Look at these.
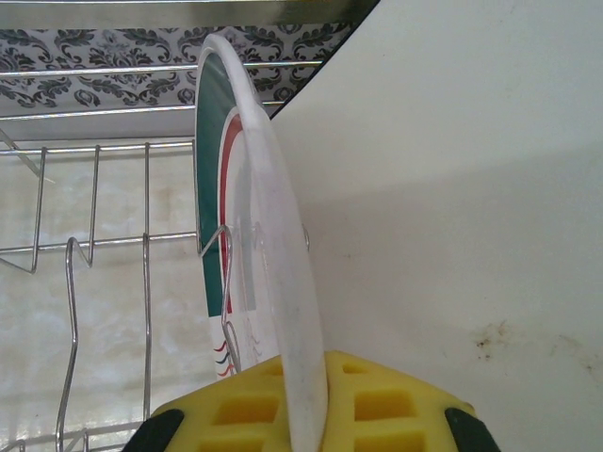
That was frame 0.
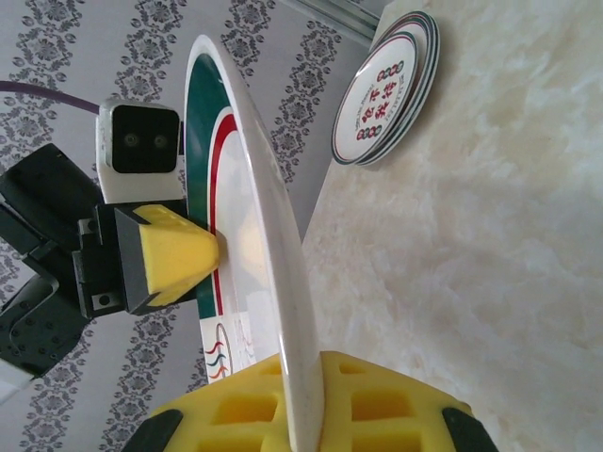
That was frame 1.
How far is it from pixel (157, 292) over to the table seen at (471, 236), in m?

0.259 m

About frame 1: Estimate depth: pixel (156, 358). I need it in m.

0.720 m

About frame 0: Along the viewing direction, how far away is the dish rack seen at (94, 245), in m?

0.237 m

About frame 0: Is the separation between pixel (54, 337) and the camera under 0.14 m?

No

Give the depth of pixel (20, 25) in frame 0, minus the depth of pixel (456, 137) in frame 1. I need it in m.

-0.202 m

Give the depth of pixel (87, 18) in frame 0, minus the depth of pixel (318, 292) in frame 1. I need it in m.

-0.391 m

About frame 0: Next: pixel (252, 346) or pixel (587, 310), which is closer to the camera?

Pixel (587, 310)

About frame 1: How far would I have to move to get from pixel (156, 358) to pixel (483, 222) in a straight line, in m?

0.651 m

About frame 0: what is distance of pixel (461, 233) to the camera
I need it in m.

0.112 m

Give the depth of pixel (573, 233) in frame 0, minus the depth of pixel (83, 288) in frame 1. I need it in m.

-0.125 m

